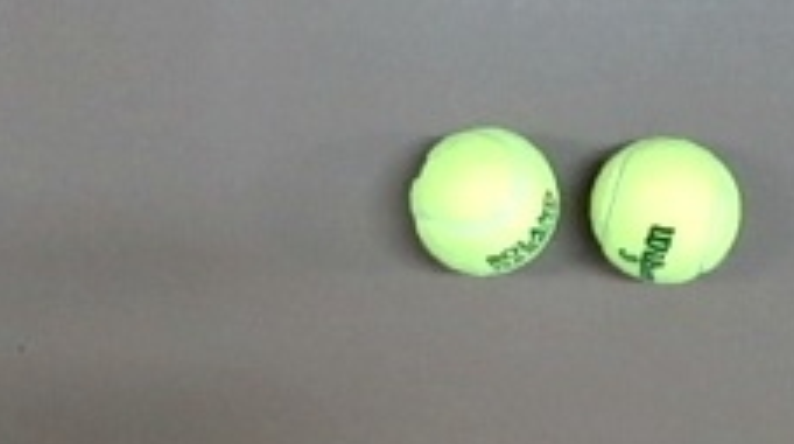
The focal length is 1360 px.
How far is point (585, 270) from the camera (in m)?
0.658
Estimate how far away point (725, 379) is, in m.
0.664
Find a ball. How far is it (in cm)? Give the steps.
Pixel: (487, 197)
Endpoints: (410, 201), (557, 201)
Span in the image = 557 - 410 = 147 px
Physical span ~ 6.5 cm
Distance from the camera = focal length * physical span / span in the image = 1360 * 6.5 / 147 = 60.1 cm
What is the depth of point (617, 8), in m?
0.644
